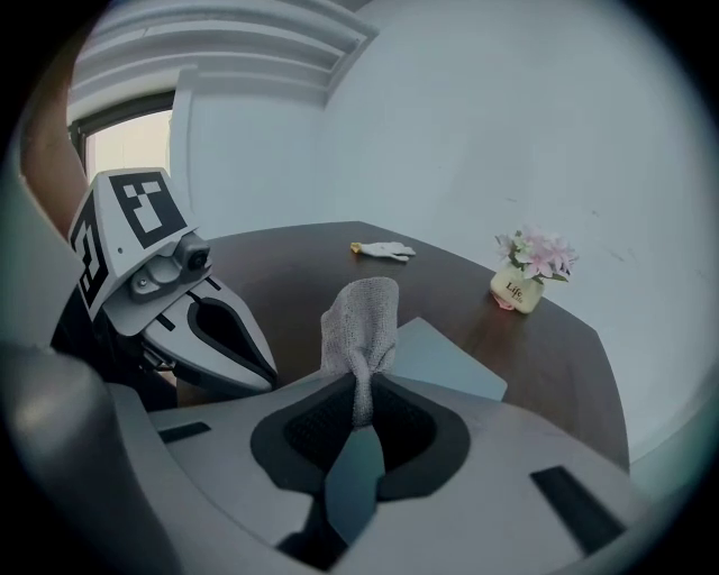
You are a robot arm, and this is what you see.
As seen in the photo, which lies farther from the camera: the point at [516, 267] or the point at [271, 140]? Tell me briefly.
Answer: The point at [271, 140] is more distant.
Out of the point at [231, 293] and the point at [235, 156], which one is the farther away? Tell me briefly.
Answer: The point at [235, 156] lies farther out.
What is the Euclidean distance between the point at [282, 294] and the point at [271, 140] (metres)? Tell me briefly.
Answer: About 1.273 metres, straight-line.
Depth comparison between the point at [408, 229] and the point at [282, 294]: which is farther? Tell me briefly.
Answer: It's the point at [408, 229].
